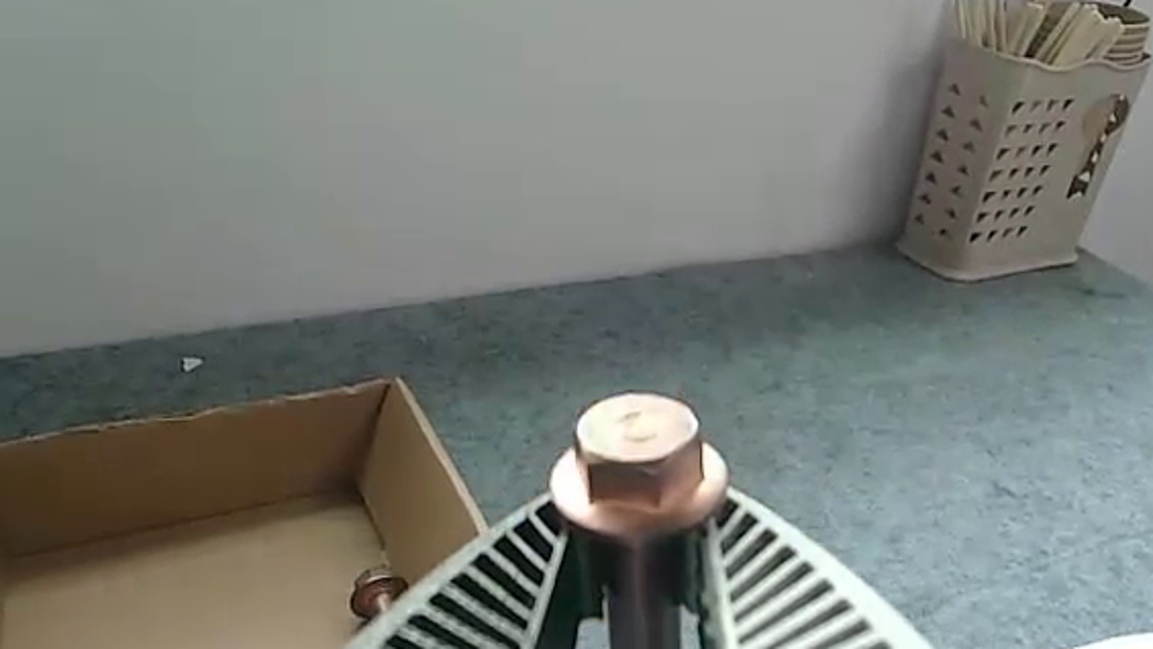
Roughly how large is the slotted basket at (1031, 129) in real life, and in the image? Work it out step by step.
Physical size ≈ 15.4 cm
Opposite edges: (993, 276), (1045, 66)
Apparent size = √((1045 − 993)² + (276 − 66)²) = 216 px
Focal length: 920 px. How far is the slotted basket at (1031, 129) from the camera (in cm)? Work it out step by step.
Depth = focal length × physical size / apparent size = 920 × 15.4 / 216 = 65.6 cm
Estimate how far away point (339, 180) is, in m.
0.477
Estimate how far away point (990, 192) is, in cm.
62.9
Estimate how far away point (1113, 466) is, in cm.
48.9
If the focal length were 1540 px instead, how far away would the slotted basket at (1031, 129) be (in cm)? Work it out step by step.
Depth = focal length × physical size / apparent size = 1540 × 15.4 / 216 = 109.8 cm
